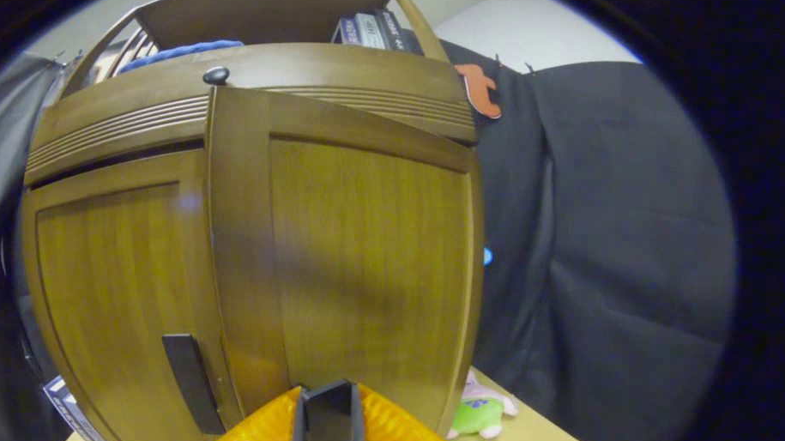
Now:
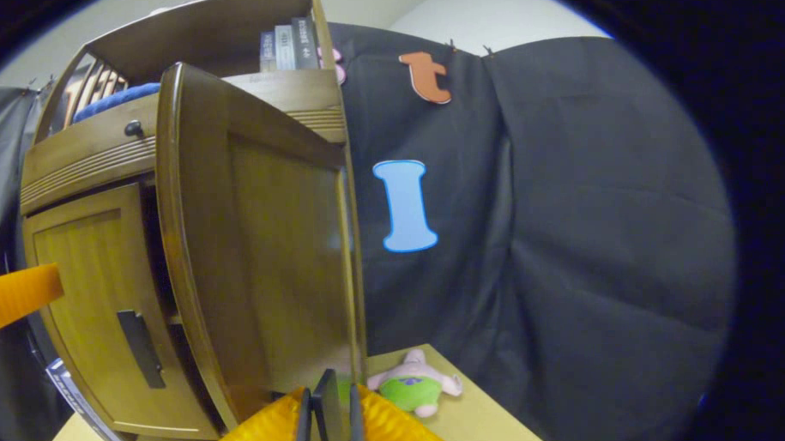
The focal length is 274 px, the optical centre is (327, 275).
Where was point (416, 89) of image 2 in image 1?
[469, 101]
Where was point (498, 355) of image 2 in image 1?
[528, 372]
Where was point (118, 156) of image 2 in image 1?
[185, 110]
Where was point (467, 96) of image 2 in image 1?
[515, 113]
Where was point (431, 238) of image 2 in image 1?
[487, 255]
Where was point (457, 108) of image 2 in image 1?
[506, 124]
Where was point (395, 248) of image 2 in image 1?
hidden
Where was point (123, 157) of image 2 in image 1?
[192, 111]
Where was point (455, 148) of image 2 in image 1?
[506, 165]
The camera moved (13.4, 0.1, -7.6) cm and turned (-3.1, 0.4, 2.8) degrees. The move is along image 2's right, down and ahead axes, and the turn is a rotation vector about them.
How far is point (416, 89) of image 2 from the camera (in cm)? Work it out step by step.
Same point in image 1: (469, 101)
Lens distortion: too large to triangulate
Depth ≈ 68.3 cm
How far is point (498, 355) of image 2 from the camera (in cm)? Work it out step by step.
Same point in image 1: (528, 372)
Lens distortion: too large to triangulate
Depth ≈ 98.1 cm
